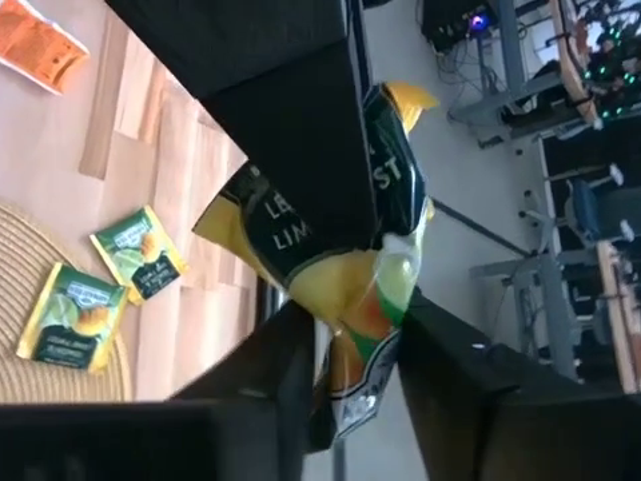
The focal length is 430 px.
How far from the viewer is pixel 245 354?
71 mm

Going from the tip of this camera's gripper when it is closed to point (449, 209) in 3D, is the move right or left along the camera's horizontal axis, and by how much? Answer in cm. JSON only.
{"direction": "right", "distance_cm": 85.7}

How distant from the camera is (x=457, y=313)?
8.969 feet

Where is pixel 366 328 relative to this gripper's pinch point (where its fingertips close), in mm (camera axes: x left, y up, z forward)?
(1, 0, -20)

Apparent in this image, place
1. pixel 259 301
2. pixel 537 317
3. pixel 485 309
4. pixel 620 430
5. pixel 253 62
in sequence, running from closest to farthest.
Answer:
1. pixel 620 430
2. pixel 253 62
3. pixel 259 301
4. pixel 537 317
5. pixel 485 309

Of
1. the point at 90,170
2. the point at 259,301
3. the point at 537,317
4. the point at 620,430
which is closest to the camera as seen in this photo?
the point at 620,430

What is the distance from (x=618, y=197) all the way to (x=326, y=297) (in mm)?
4523

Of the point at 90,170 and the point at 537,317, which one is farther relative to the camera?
the point at 537,317

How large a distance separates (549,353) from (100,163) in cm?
289.5

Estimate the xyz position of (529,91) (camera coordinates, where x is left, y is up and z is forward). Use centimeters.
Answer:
(-140.1, 99.8, 288.3)

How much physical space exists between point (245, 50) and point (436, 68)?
3.520m

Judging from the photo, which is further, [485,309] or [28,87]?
[485,309]

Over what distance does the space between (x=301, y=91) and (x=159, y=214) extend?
15.40 inches

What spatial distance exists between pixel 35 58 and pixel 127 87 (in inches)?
3.22

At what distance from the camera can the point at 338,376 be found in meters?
0.092

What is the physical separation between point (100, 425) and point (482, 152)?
3909 millimetres

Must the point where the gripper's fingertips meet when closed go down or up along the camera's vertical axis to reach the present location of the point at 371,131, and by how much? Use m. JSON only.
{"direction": "up", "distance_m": 0.039}

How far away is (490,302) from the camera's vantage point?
10.302 feet

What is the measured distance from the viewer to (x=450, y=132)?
10.492 feet

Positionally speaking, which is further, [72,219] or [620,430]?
[72,219]

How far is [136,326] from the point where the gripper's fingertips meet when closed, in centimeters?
34.1

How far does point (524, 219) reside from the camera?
408.9 cm

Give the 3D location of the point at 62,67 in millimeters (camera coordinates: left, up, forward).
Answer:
(230, 154, 383)

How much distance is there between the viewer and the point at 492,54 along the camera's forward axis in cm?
324.6

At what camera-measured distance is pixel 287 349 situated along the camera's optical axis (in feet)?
0.240

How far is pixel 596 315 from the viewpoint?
8.215 ft

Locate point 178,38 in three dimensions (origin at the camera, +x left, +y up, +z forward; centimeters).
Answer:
(2.3, 3.3, 7.1)
